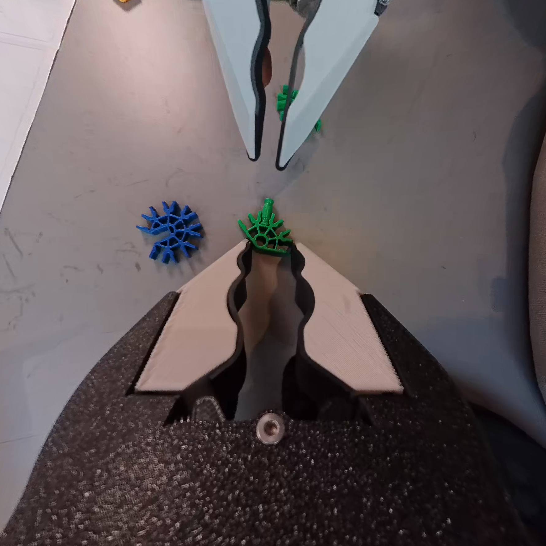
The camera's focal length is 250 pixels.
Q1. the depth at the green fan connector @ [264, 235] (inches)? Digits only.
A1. 5.8

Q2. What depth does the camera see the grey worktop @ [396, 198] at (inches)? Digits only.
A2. 6.4

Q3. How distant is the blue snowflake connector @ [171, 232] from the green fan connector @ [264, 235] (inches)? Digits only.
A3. 2.2

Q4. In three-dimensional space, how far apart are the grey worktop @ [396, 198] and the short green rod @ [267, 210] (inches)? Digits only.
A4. 3.4

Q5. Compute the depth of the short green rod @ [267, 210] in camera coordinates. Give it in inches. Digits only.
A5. 6.0

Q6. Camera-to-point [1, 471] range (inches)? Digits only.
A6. 5.1

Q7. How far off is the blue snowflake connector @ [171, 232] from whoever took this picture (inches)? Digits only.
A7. 5.8

